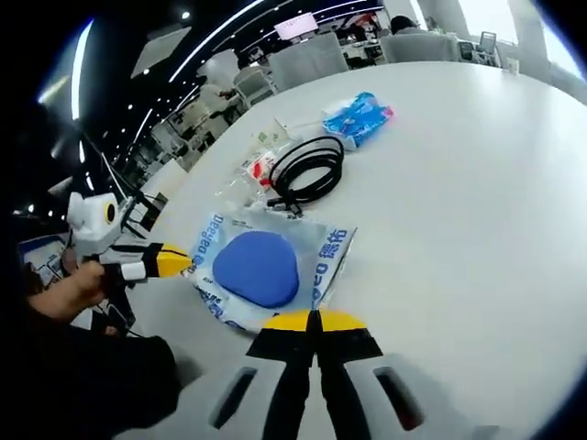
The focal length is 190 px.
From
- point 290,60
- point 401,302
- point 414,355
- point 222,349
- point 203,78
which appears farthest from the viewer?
point 203,78

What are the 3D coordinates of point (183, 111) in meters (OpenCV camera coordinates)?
(-3.399, -3.021, 3.735)

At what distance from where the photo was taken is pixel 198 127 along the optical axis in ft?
12.665

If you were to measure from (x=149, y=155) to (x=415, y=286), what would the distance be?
602.1 cm

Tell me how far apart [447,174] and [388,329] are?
0.615 feet

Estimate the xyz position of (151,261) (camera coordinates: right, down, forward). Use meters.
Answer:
(-0.196, 0.047, 0.177)

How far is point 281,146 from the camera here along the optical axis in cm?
30.5

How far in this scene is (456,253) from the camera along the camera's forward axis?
139mm

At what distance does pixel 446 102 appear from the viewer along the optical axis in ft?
0.918

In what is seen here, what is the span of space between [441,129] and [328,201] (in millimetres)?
228

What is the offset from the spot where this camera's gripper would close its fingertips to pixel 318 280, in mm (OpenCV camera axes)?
(-5, -10, 24)

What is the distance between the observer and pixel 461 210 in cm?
15.7

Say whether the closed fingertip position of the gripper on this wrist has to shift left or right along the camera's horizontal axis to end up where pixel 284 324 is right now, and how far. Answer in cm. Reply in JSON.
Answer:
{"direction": "left", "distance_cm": 2.4}

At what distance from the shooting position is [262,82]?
240.5cm

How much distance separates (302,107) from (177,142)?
17.982 ft

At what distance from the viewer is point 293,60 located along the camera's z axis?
0.869 metres

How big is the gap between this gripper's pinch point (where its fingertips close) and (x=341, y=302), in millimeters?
40

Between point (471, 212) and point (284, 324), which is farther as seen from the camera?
point (471, 212)

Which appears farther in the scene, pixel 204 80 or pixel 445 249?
pixel 204 80

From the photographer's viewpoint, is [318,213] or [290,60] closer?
[318,213]

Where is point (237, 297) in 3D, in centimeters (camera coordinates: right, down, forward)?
(-7.8, 7.8, 18.5)

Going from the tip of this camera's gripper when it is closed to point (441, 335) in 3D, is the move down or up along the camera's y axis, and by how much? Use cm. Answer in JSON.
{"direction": "down", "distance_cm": 3.2}

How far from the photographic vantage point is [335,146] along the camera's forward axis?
0.983 ft

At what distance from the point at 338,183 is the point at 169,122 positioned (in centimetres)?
605.0

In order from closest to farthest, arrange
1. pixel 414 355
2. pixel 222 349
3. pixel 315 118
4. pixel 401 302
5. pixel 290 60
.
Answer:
pixel 414 355
pixel 401 302
pixel 222 349
pixel 315 118
pixel 290 60

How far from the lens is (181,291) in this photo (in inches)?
10.38

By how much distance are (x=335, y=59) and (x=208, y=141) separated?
4.360 m
